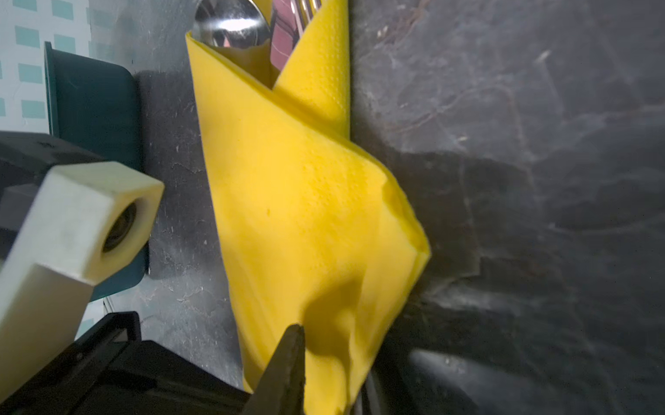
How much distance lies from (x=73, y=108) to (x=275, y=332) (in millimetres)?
266

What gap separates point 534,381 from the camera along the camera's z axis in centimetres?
6.8

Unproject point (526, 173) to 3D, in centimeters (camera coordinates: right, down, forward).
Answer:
(4.2, -0.7, 6.2)

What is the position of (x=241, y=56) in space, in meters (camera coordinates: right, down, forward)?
(-0.039, -0.060, 0.118)

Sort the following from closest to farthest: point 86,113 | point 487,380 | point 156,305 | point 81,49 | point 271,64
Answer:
point 487,380 → point 271,64 → point 86,113 → point 156,305 → point 81,49

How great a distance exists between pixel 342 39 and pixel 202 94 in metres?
0.072

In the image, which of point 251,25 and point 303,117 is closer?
point 303,117

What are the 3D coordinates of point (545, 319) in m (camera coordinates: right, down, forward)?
(0.045, 0.022, 0.064)

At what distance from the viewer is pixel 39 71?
51.8 centimetres

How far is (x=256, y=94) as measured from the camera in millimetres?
99

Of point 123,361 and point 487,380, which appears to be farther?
point 123,361

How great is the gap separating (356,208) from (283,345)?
4.2 cm

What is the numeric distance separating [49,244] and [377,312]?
9.1 cm

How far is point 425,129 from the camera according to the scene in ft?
0.253

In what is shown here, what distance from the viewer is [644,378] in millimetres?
55

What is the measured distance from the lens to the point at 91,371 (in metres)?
0.114

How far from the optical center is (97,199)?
8.0 cm

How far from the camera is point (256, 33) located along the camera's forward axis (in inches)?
4.46

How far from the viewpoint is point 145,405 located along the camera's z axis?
0.107 m

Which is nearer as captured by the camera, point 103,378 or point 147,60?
point 103,378

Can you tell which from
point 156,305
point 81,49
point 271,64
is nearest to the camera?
point 271,64

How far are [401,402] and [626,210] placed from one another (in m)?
0.056
